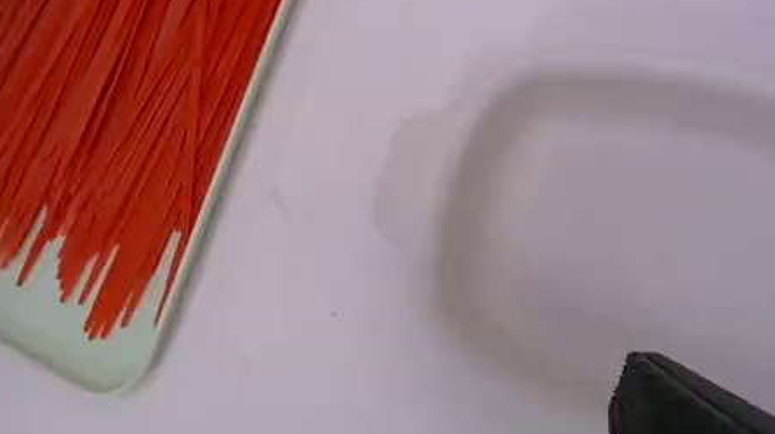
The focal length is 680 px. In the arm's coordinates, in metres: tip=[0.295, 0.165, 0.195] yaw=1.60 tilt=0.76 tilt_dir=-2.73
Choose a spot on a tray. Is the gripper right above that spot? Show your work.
Tray: pixel (134, 367)
Spot straight below the gripper: (468, 340)
Gap right in the image ≈ -0.170 m
Gap up in the image ≈ -0.014 m
Image right, in the arm's axes = (cos(yaw), sin(yaw)) = (cos(1.60), sin(1.60)) = (-0.029, 1.000)
Image up, in the arm's axes = (-sin(yaw), cos(yaw)) = (-1.000, -0.029)
Move = gap right * image right + gap up * image up = -0.170 * (-0.029, 1.000) + (-0.014) * (-1.000, -0.029) = (0.019, -0.170) m
Target = tip + move = (0.295, 0.165) + (0.019, -0.170) = (0.314, -0.005) m
Distance to move = sqrt(0.019^2 + (-0.170)^2) = 0.171 m
Lined up (within 0.02 m)? 0.171 >= 0.02, so no
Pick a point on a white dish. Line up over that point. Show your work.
White dish: pixel (654, 230)
Spot straight below the gripper: (468, 340)
Gap right in the image ≈ 0.080 m
Gap up in the image ≈ 0.046 m
Image right, in the arm's axes = (cos(yaw), sin(yaw)) = (cos(1.60), sin(1.60)) = (-0.029, 1.000)
Image up, in the arm's axes = (-sin(yaw), cos(yaw)) = (-1.000, -0.029)
Move = gap right * image right + gap up * image up = 0.080 * (-0.029, 1.000) + 0.046 * (-1.000, -0.029) = (-0.048, 0.079) m
Target = tip + move = (0.295, 0.165) + (-0.048, 0.079) = (0.247, 0.244) m
Distance to move = sqrt((-0.048)^2 + 0.079^2) = 0.092 m
Lined up before the move (within 0.02 m)? 0.092 >= 0.02, so no
